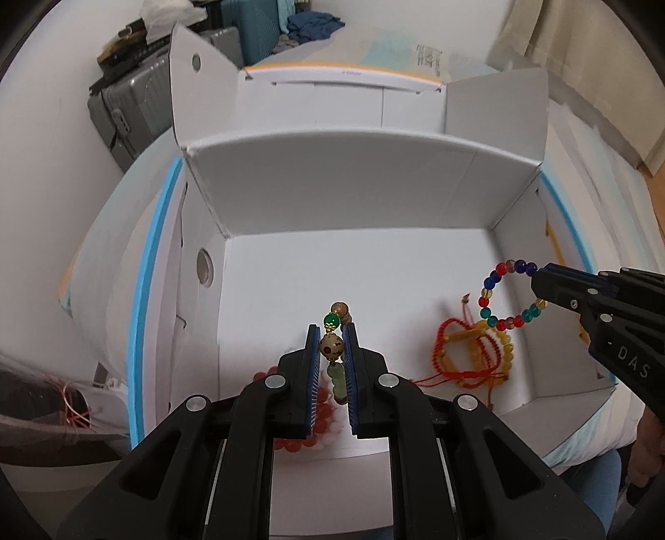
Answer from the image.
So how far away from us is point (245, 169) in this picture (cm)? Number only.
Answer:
18
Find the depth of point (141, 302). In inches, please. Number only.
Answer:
4
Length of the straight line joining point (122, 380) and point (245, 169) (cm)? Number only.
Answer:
30
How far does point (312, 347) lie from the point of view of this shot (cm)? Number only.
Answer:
10
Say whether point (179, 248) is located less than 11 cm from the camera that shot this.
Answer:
No.
